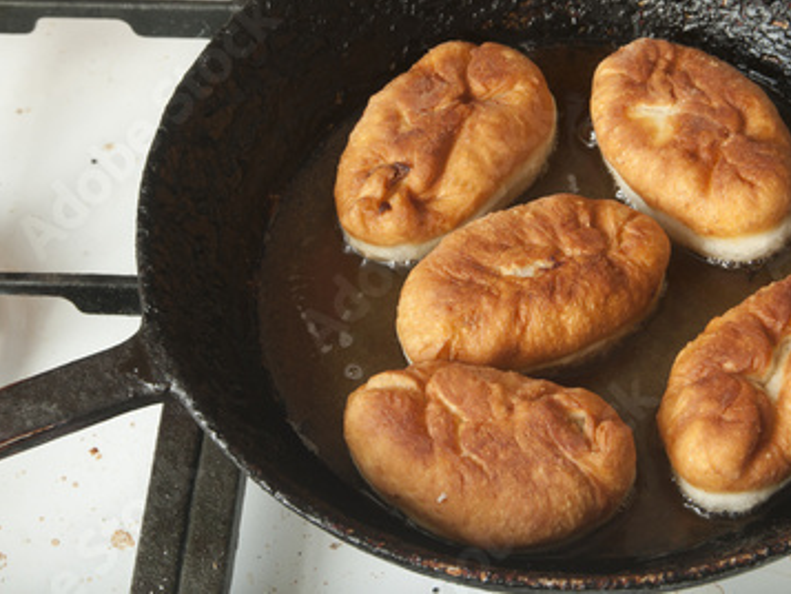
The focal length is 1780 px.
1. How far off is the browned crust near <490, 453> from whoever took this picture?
60.7 cm.
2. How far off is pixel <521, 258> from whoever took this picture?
65.4 cm.
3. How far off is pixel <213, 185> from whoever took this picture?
69.1 cm.
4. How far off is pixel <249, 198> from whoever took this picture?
71.1 cm.
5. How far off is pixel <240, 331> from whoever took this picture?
68.0 cm.
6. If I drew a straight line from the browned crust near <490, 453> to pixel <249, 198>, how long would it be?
16.6 cm.
